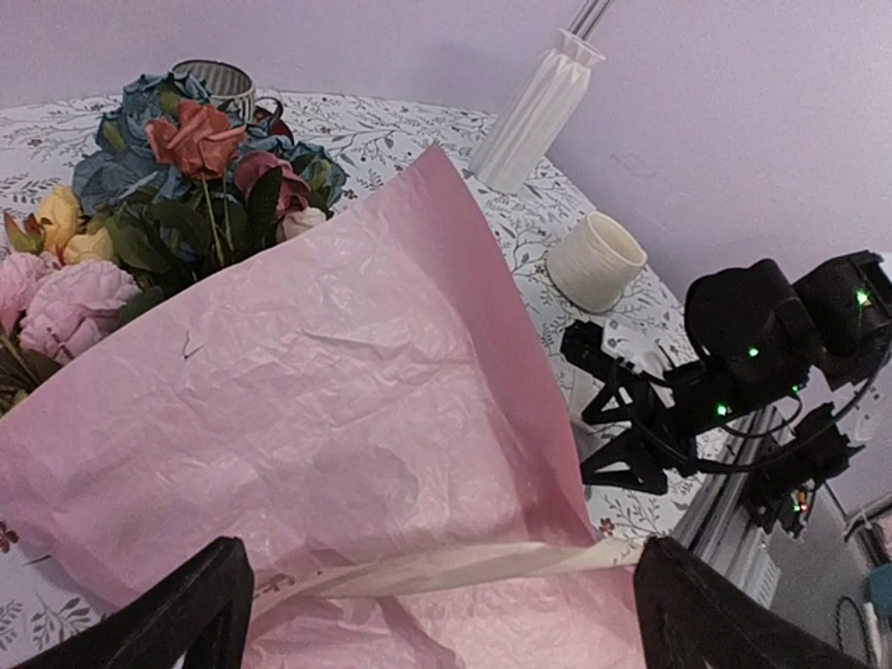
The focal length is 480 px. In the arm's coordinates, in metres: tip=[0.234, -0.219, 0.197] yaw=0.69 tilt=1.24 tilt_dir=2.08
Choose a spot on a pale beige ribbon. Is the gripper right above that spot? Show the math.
Pale beige ribbon: at (460, 565)
Going straight down, the gripper lands at: (316, 619)
Error right in the picture ≈ 0.043 m
Error up in the picture ≈ 0.022 m
Picture right, in the arm's axes = (cos(yaw), sin(yaw)) = (cos(0.69), sin(0.69)) = (0.771, 0.637)
Picture up, in the arm's axes = (-sin(yaw), cos(yaw)) = (-0.637, 0.771)
Move = error right × picture right + error up × picture up = 0.043 × (0.771, 0.637) + 0.022 × (-0.637, 0.771) = (0.019, 0.044) m
Goal = tip + move = (0.234, -0.219) + (0.019, 0.044) = (0.253, -0.175) m
Length of the move = √(0.019² + 0.044²) = 0.048 m
Lined up (within 0.02 m)? 0.048 ≥ 0.02, so no
